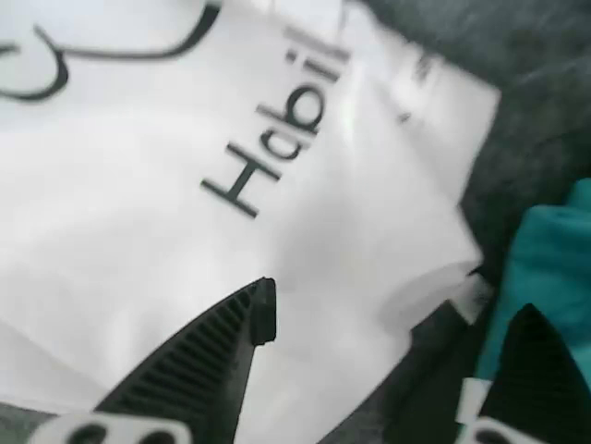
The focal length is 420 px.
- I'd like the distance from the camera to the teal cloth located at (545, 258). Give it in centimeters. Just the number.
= 12.7
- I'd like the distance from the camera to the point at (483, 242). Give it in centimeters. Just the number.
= 15.0
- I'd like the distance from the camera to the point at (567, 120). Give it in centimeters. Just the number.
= 13.5
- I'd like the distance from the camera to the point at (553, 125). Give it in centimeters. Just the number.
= 13.5
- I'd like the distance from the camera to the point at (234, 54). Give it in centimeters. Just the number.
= 12.6
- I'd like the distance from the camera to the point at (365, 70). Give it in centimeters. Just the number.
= 12.8
